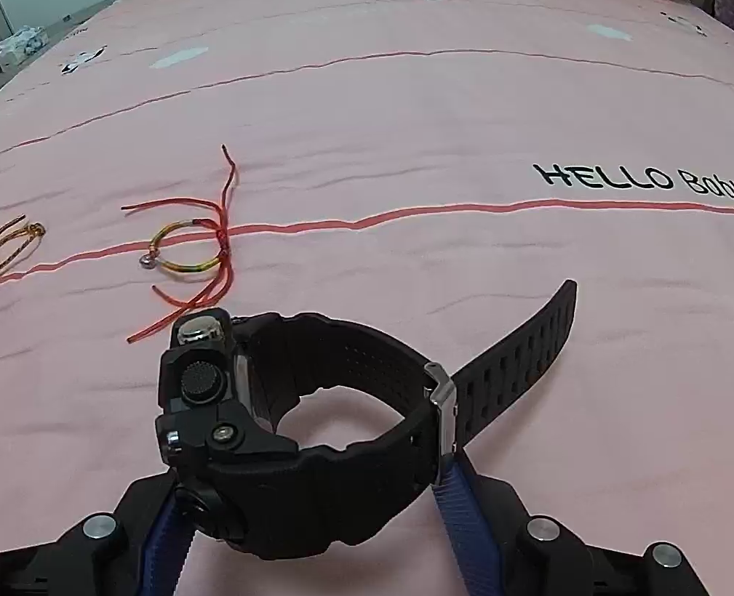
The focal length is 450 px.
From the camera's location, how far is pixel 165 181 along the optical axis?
0.893ft

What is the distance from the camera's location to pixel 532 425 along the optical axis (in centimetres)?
14.8

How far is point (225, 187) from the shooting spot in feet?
0.81

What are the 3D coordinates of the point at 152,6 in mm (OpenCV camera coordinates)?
(-489, -726, 818)

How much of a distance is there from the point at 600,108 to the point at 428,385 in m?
0.33

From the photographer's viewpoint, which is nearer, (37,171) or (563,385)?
(563,385)

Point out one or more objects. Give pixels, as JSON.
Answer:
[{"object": "black watch", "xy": [289, 429]}]

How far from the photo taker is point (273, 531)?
3.34 inches

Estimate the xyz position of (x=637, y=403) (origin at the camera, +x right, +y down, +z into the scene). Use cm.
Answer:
(10.8, 3.9, 14.9)

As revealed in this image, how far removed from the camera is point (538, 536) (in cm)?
7.1

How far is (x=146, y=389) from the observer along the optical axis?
0.17m

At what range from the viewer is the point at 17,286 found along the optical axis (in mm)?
222

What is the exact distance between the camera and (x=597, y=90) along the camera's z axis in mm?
333

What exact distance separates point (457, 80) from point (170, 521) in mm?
368

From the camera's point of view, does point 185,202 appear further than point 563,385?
Yes

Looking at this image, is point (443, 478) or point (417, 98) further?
point (417, 98)

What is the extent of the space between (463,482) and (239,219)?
0.19 metres

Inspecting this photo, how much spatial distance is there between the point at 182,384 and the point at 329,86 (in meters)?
0.32
